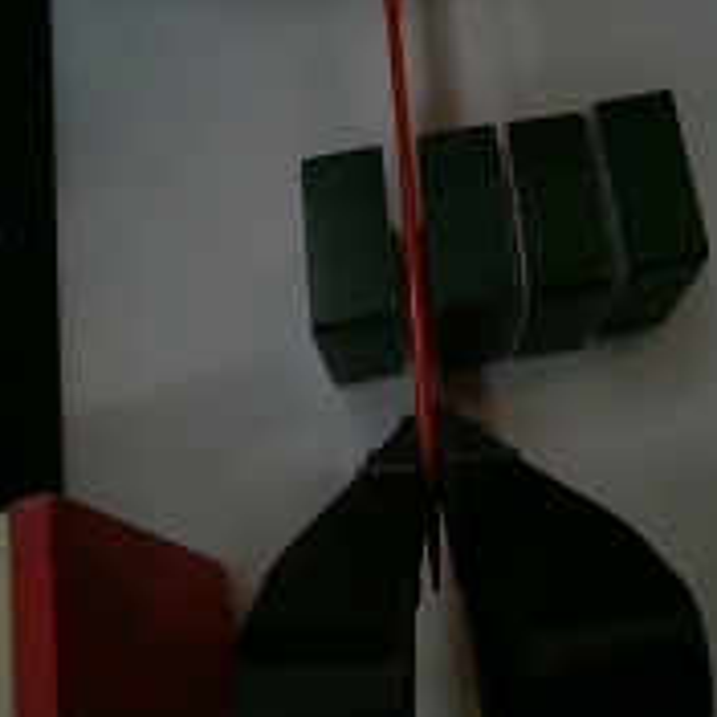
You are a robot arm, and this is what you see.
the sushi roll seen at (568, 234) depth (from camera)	142 millimetres.
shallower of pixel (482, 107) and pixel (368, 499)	Pixel (368, 499).
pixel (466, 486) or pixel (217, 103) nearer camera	Pixel (466, 486).
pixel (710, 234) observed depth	172 millimetres.
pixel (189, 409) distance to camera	189 millimetres.
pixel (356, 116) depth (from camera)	200 millimetres.
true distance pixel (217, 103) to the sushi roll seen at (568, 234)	123 millimetres.
